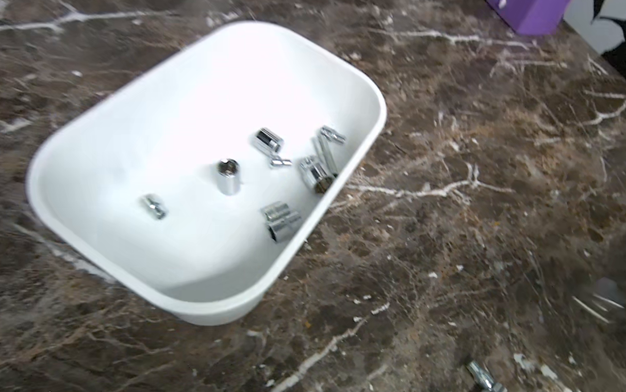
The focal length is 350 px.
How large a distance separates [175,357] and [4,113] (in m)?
0.251

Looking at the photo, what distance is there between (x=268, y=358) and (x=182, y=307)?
8.2 cm

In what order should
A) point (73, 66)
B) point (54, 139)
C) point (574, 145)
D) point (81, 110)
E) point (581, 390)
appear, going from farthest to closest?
point (574, 145) > point (73, 66) > point (81, 110) > point (581, 390) > point (54, 139)

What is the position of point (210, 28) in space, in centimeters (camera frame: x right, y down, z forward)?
(-11.7, -18.1, 42.7)

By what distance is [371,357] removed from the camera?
0.808 ft

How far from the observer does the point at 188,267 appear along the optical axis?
0.261 m

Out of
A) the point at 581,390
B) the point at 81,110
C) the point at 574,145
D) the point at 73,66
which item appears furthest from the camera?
the point at 574,145

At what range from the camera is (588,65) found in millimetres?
542

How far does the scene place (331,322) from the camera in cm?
25.6

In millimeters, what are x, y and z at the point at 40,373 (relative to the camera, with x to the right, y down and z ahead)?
(-163, 101, 215)

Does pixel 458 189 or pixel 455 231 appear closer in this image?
pixel 455 231

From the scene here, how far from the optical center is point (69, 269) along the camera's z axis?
0.251 metres

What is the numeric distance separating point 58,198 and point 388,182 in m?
0.259

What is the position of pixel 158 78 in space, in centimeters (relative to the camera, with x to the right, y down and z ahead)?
(-11.5, -8.2, 27.7)

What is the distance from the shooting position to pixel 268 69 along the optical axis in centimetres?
35.3

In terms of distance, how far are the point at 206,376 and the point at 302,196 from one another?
15.2 cm

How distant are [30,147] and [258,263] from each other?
20.8 cm

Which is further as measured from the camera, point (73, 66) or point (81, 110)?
point (73, 66)

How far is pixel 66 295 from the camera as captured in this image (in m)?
0.242

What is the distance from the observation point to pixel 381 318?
26.3cm

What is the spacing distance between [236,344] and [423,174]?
0.234m

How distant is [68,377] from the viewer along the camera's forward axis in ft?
0.706

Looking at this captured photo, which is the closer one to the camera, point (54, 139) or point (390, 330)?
point (54, 139)
